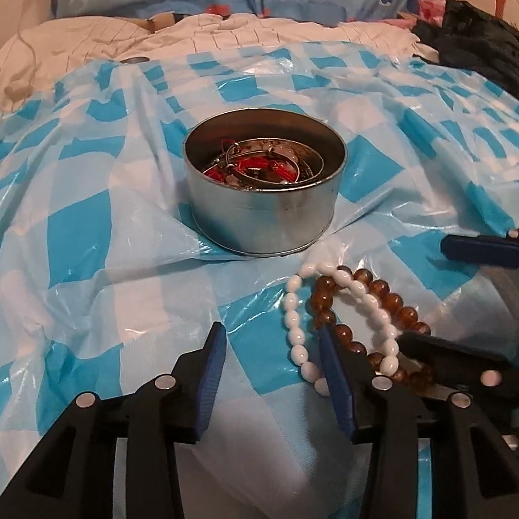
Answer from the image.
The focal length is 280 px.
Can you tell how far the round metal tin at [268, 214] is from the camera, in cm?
13.5 centimeters
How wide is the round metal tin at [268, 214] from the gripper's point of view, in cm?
8.1 centimeters
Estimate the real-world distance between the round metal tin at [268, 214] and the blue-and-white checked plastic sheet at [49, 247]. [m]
0.150 meters
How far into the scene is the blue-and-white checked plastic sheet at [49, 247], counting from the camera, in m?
0.143 meters
